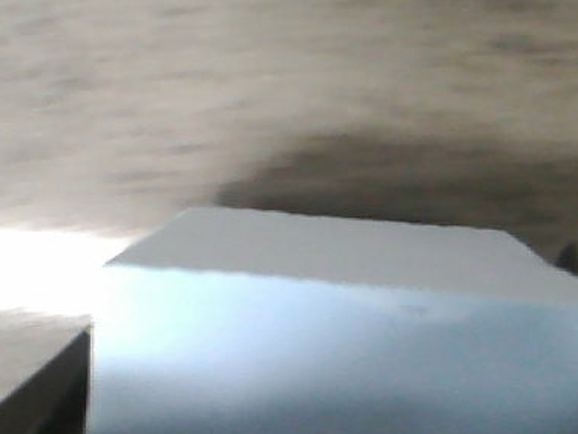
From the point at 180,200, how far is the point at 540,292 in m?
0.083

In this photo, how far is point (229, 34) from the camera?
14.8cm

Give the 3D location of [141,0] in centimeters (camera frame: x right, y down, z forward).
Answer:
(-2.9, -4.3, 14.8)

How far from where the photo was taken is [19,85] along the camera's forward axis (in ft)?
0.498

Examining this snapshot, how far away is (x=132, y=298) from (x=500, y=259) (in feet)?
0.180

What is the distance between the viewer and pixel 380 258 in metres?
0.103

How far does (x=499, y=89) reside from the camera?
0.481ft

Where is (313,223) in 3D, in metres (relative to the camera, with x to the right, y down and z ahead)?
(0.004, 0.001, 0.132)

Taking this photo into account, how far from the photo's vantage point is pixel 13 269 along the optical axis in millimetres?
156

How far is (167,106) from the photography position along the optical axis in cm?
15.1

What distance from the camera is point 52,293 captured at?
15.6 centimetres

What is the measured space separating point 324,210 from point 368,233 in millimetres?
27

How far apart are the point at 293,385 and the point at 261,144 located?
73 millimetres

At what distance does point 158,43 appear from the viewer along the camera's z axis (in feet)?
0.490

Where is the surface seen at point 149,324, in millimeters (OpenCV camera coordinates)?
(-15, 12, 86)

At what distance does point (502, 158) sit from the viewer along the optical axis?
0.148 metres

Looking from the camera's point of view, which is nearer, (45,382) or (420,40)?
(45,382)

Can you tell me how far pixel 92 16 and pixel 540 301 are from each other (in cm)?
10.5

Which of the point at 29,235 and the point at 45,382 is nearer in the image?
the point at 45,382

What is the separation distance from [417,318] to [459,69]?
7.6cm

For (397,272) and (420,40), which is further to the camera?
(420,40)
